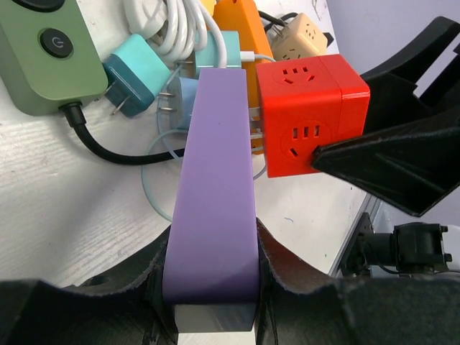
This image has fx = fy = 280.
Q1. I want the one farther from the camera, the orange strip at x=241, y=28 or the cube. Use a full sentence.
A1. Comparing how far the orange strip at x=241, y=28 and the cube are from the camera, the farther is the orange strip.

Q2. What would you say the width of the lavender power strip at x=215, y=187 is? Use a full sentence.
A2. The real-world width of the lavender power strip at x=215, y=187 is close to 31 millimetres.

